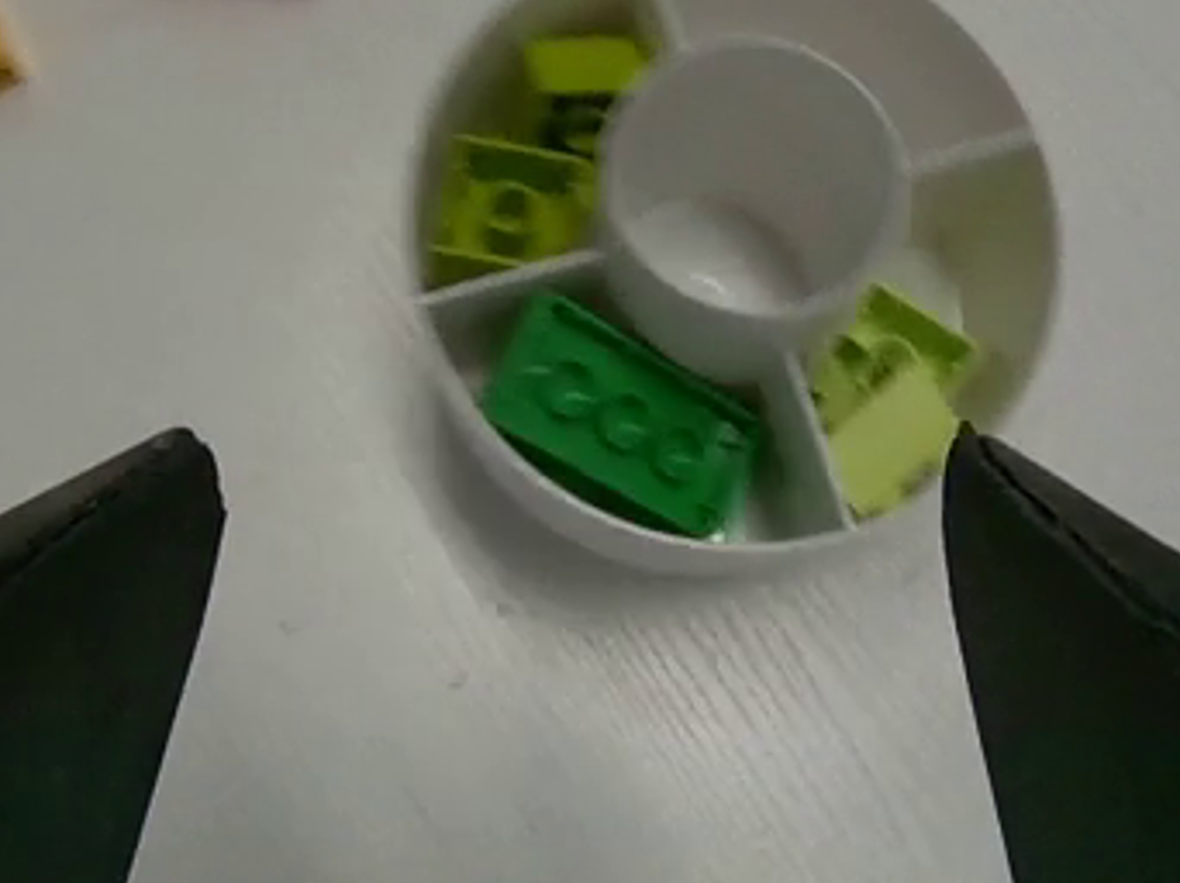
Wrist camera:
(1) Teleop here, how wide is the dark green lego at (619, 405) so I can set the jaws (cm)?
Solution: 3.7 cm
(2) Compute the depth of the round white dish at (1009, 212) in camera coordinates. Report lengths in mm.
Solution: 317 mm
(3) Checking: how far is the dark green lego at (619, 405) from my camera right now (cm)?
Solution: 30.8 cm
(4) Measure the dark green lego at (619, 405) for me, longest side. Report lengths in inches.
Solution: 2.7 in
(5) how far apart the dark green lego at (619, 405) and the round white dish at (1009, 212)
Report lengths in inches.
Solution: 4.0 in
